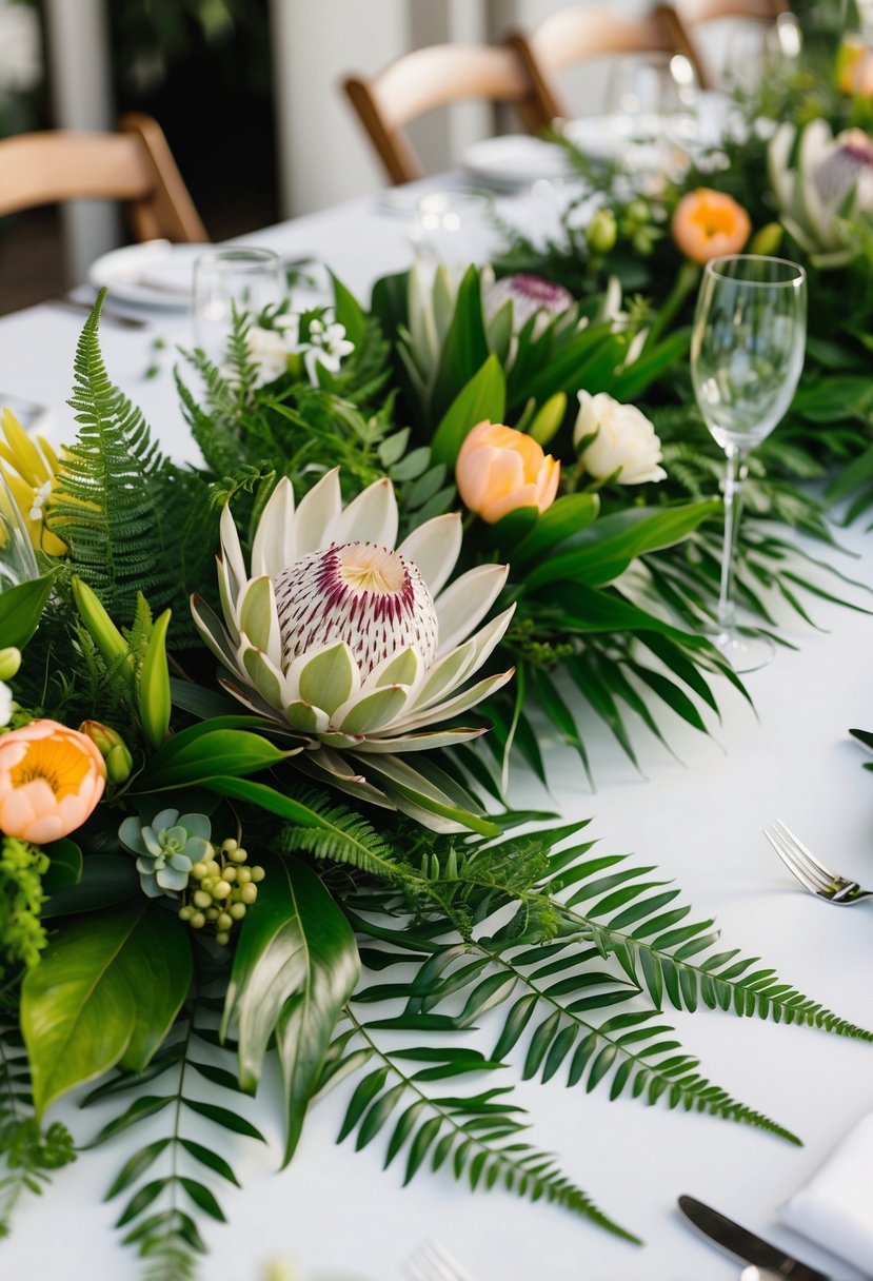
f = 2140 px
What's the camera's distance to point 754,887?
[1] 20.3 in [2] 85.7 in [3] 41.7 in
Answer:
[3] 41.7 in
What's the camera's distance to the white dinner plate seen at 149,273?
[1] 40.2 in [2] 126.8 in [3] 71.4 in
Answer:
[3] 71.4 in
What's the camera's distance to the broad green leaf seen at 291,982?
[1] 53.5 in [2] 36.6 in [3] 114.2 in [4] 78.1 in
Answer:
[2] 36.6 in
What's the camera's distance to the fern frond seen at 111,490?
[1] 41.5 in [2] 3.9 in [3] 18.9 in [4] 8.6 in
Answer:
[1] 41.5 in
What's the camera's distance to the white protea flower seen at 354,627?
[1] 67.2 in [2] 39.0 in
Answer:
[2] 39.0 in
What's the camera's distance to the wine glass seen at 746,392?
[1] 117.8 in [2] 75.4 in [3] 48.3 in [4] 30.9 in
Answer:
[3] 48.3 in
